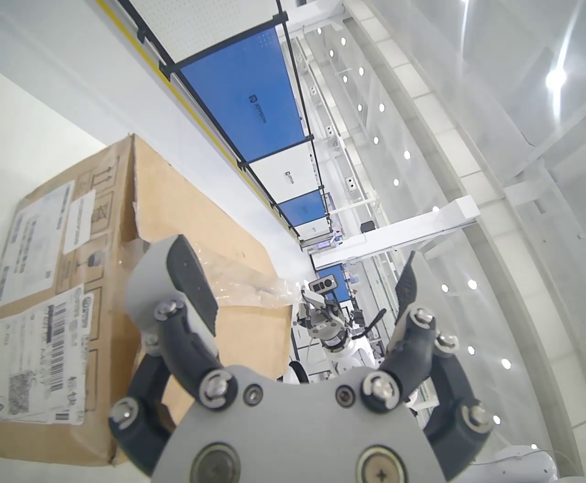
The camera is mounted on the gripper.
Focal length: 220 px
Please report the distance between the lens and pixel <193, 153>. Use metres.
Maybe 1.97 meters.

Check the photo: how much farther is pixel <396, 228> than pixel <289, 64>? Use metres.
About 2.81 meters.

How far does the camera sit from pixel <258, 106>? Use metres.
2.39 meters, roughly.

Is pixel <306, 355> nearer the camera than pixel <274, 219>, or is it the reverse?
Pixel <306, 355> sits closer.

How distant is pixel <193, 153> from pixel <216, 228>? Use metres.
Around 2.07 meters, point to point.

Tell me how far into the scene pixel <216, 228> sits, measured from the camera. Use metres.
It's about 0.27 meters away.

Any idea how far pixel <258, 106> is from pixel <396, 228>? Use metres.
I get 4.08 meters.

